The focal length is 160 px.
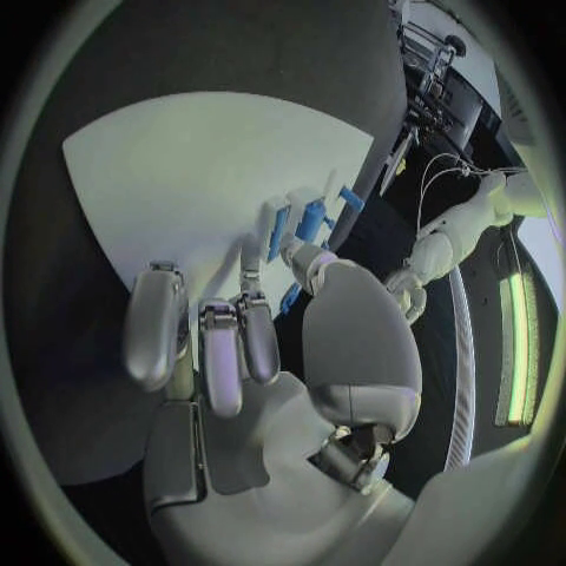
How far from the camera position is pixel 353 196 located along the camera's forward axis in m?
0.220

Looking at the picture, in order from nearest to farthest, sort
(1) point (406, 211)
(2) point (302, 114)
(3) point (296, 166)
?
1. (2) point (302, 114)
2. (3) point (296, 166)
3. (1) point (406, 211)

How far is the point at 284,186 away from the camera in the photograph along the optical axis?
13.3 centimetres

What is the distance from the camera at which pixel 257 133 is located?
0.267 feet

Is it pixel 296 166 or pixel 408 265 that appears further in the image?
pixel 408 265

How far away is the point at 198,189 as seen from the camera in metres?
0.074

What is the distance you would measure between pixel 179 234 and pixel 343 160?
0.717 feet

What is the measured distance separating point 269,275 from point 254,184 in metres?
0.125

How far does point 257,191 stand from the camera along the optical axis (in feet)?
0.367

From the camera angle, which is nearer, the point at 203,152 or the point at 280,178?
the point at 203,152

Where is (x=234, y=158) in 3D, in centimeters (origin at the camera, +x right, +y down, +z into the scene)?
(-2.7, -5.8, 8.1)

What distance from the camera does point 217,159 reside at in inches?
2.88

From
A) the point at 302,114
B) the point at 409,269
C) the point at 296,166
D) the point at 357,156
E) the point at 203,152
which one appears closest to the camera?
the point at 203,152

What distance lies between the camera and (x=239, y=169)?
0.088 m

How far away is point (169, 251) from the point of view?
0.079 metres

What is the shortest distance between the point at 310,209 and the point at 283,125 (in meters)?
0.067

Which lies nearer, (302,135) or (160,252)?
(160,252)

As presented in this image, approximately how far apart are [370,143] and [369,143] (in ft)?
0.041

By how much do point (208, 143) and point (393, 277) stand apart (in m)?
0.455

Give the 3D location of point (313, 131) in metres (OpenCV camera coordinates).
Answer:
(0.030, -0.106, 0.114)

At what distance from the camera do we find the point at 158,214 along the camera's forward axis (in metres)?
0.063

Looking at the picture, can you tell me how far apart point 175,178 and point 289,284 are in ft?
0.962

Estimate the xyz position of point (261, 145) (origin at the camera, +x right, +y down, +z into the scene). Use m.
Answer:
(-0.012, -0.072, 0.089)
